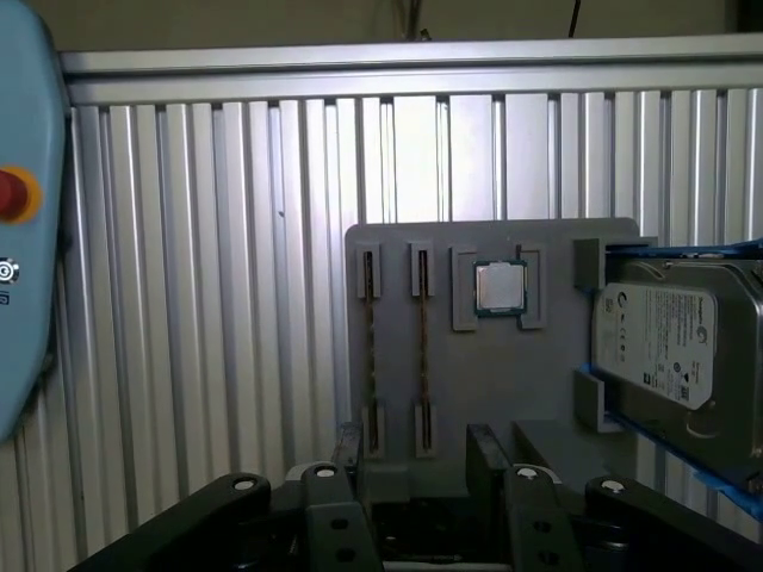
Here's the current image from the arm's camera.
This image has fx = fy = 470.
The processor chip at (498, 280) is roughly 33 millimetres across.
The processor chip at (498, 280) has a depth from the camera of 318 millimetres.
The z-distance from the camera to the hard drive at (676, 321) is 238 millimetres.
